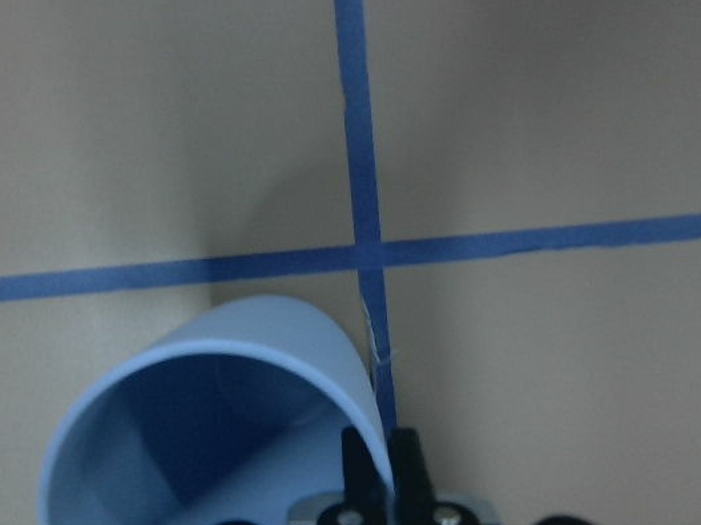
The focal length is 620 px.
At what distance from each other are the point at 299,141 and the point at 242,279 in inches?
2.52

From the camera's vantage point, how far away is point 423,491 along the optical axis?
13.7cm

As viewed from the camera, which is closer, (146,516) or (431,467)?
(146,516)

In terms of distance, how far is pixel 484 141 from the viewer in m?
0.249

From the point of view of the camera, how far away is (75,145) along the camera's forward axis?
24.8cm

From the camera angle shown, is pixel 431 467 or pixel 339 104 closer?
pixel 339 104

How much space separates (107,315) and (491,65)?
0.191 metres

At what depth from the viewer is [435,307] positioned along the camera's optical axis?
0.268 meters

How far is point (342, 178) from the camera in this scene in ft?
0.829

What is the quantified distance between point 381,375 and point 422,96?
0.120 metres

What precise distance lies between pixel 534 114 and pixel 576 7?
1.67 inches

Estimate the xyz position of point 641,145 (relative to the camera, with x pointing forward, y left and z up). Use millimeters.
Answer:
(251, -117, 47)

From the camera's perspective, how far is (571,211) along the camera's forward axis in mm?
258

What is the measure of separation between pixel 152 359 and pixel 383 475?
0.061m

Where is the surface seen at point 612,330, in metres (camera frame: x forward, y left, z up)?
(0.272, -0.113, -0.029)

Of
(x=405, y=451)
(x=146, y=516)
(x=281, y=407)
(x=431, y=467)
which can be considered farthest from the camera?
(x=431, y=467)

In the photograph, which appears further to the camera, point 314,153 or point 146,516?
point 314,153

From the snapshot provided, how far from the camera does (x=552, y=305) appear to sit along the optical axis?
0.269 m

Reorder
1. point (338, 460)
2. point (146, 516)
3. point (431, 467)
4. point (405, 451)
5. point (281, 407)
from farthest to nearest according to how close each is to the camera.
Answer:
point (431, 467) → point (281, 407) → point (338, 460) → point (146, 516) → point (405, 451)

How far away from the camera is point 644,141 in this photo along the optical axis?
0.250 meters

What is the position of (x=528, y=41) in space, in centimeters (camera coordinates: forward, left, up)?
(23.9, -6.9, 8.5)

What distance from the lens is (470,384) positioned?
278 millimetres

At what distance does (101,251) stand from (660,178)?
0.765 ft
